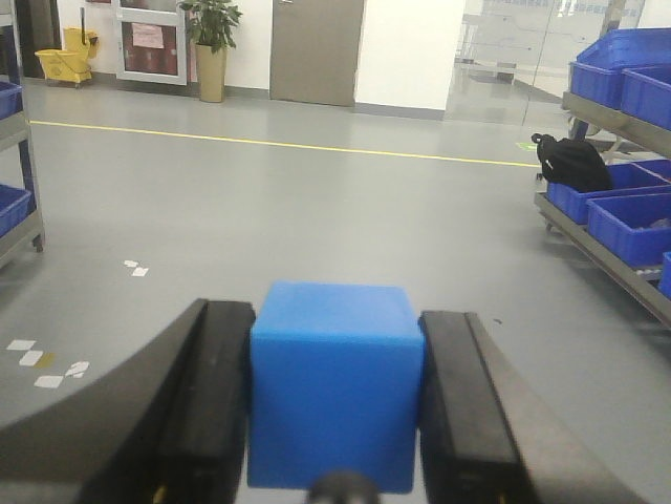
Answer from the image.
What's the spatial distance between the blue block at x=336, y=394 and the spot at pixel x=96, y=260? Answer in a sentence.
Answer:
As the crow flies, the blue block at x=336, y=394 to the spot at pixel x=96, y=260 is 2180 mm.
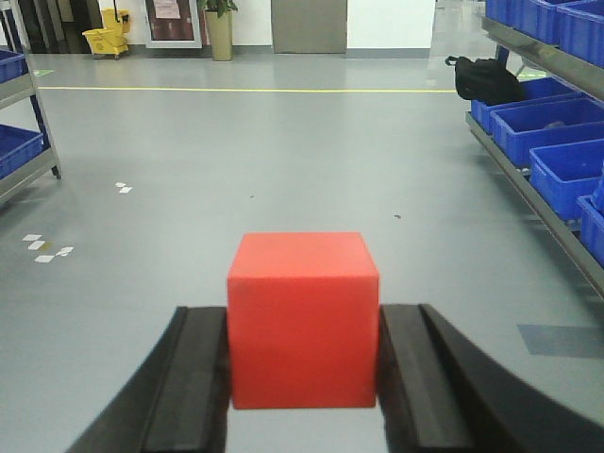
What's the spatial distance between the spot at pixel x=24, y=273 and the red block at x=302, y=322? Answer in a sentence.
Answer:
As the crow flies, the spot at pixel x=24, y=273 to the red block at x=302, y=322 is 2010 mm.
